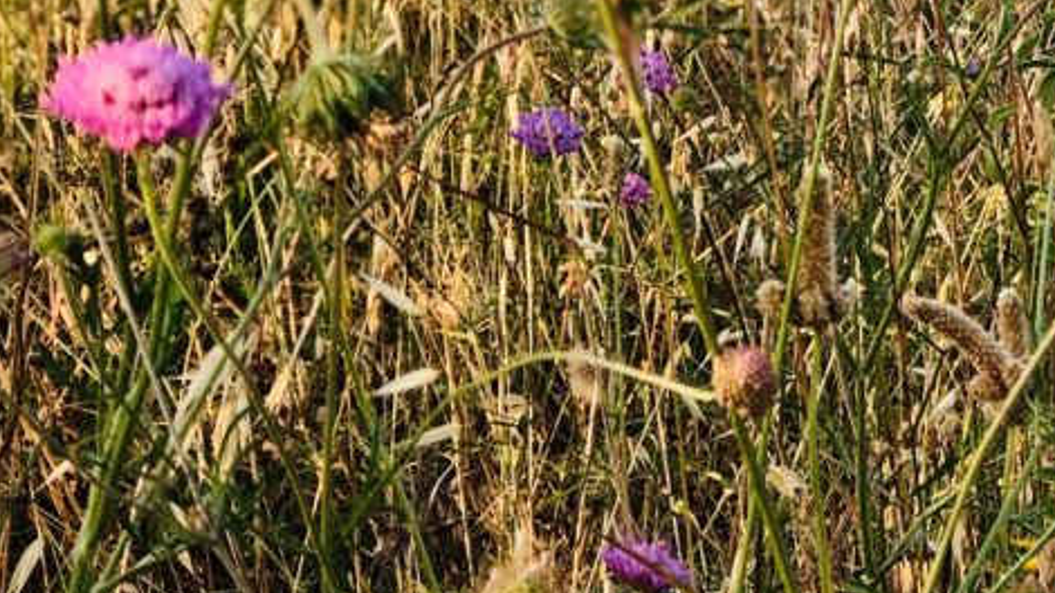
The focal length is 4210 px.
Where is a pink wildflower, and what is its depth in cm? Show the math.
Position in the image: (135, 93)
Edges: (48, 93), (232, 95)
Apparent size = √((232 - 48)² + (95 - 93)²) = 184 px
True size ≈ 3.8 cm
Depth = focal length · true size / apparent size = 4210 · 3.8 / 184 = 86.9 cm
